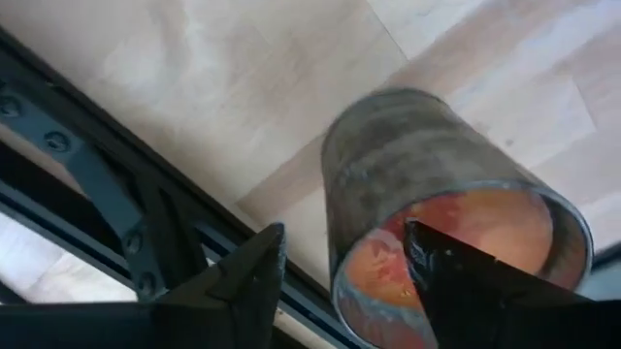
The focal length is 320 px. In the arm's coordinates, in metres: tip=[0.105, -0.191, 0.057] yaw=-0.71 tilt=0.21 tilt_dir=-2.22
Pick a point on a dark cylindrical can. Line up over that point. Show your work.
Dark cylindrical can: pixel (412, 166)
Going straight down, the gripper lands at: (341, 232)
Offset right in the image ≈ 0.020 m
Offset up in the image ≈ 0.027 m
Image right, in the arm's axes = (cos(yaw), sin(yaw)) = (cos(-0.71), sin(-0.71)) = (0.758, -0.652)
Image up, in the arm's axes = (-sin(yaw), cos(yaw)) = (0.652, 0.758)
Move = offset right * image right + offset up * image up = 0.020 * (0.758, -0.652) + 0.027 * (0.652, 0.758) = (0.033, 0.007) m
New position = tip + move = (0.105, -0.191) + (0.033, 0.007) = (0.138, -0.184) m
Distance to move = sqrt(0.033^2 + 0.007^2) = 0.034 m
Lined up to begin with (within 0.02 m)? 0.034 >= 0.02, so no
